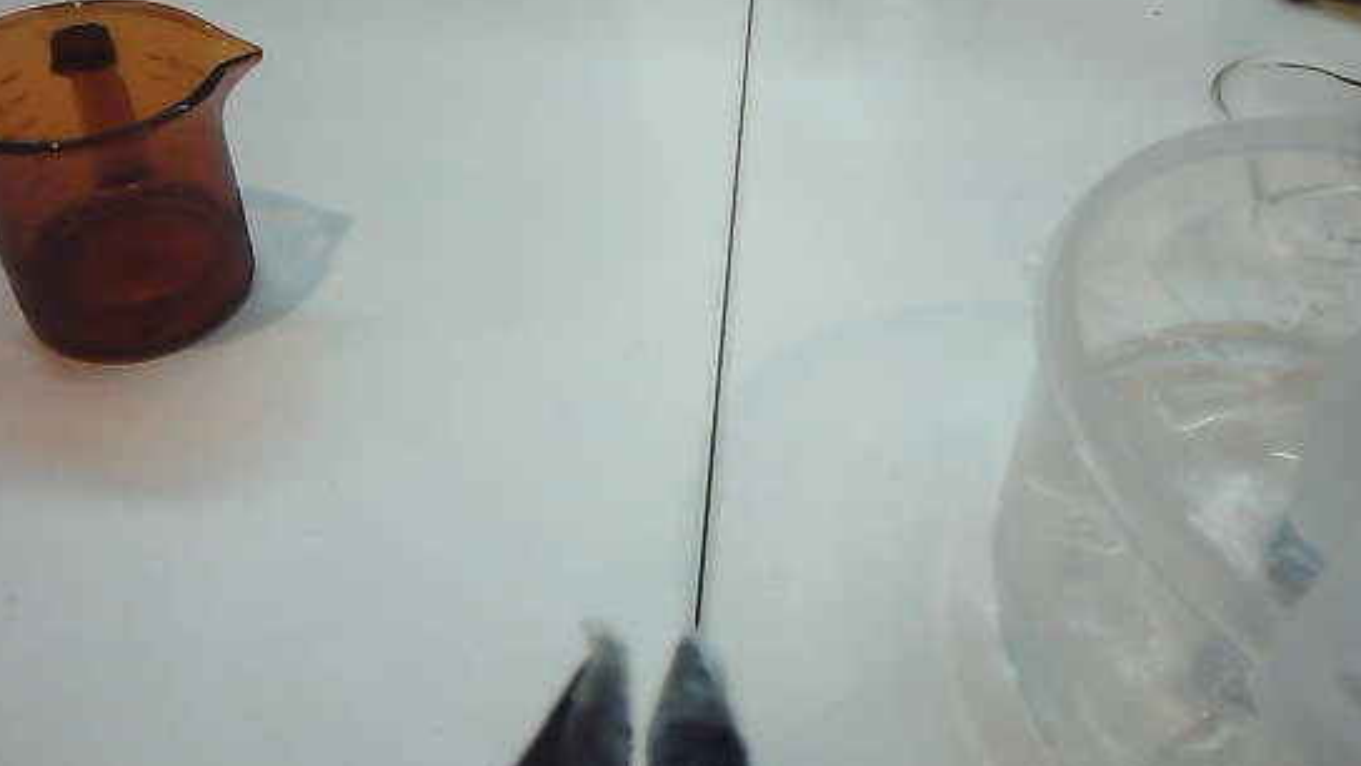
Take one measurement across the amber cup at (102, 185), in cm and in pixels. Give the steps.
Actual span ~ 8.1 cm
Endpoints: (102, 1), (102, 361)
Span in pixels = 361 - 1 = 360 px
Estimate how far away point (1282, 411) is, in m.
0.25
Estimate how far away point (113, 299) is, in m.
0.25
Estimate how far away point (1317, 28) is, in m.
0.44
